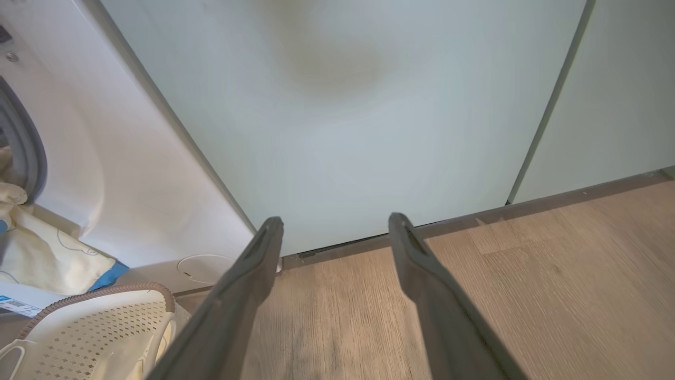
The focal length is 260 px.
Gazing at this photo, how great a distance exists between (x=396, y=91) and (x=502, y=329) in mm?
404

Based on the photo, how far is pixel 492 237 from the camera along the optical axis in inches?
20.06

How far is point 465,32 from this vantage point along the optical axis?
0.231 m

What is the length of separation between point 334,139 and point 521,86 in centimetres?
21.8

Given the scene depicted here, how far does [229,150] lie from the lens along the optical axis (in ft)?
0.936

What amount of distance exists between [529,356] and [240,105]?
0.520 metres

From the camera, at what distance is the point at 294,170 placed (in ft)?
1.049

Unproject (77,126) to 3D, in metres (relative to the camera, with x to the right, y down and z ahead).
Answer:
(-0.260, -0.065, 0.246)

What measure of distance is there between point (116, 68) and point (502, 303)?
23.34 inches

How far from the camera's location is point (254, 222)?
1.244 ft

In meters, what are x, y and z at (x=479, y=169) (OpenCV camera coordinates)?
(0.207, -0.031, 0.370)

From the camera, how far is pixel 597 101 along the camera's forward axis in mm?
305

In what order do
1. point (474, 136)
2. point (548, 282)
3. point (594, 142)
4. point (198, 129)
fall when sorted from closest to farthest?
point (198, 129) → point (474, 136) → point (594, 142) → point (548, 282)

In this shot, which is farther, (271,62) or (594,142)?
(594,142)

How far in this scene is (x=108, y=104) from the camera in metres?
0.230

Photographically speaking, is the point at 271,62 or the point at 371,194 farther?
the point at 371,194

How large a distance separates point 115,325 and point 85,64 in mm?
483

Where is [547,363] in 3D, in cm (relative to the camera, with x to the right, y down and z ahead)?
(30.9, 25.3, 36.0)

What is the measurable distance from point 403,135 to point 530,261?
1.233 ft

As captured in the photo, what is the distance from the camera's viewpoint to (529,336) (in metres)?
0.386

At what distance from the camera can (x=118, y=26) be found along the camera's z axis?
18.8cm

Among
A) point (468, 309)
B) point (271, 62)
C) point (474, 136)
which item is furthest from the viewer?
point (474, 136)

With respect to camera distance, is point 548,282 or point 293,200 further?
point 548,282
